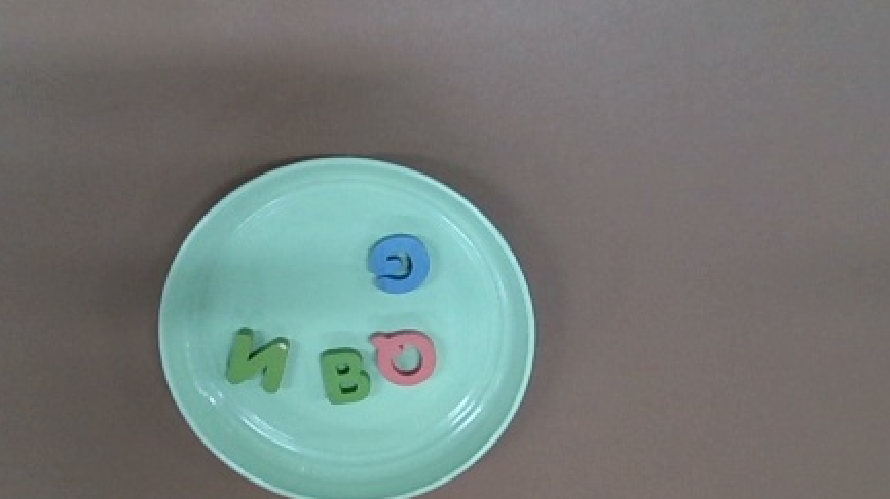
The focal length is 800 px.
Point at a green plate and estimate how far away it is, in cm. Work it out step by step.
Location: (274, 261)
Edge pixels: (161, 331), (533, 331)
Size in pixels = 533 - 161 = 372 px
Physical size ≈ 19.6 cm
Depth = focal length * physical size / size in pixels = 800 * 19.6 / 372 = 42.2 cm
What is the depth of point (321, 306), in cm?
43.6
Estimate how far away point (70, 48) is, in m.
0.395
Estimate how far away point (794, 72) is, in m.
0.402
